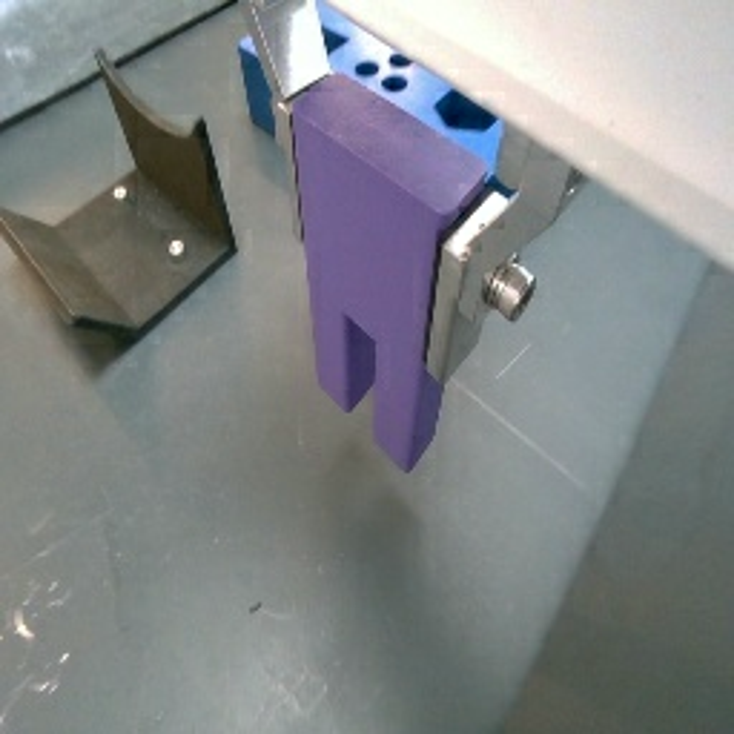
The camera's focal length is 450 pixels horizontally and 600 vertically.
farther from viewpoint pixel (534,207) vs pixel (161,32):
pixel (161,32)
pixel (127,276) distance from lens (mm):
295
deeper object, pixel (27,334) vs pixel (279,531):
pixel (27,334)
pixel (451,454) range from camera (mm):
229
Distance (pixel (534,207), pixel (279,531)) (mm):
166
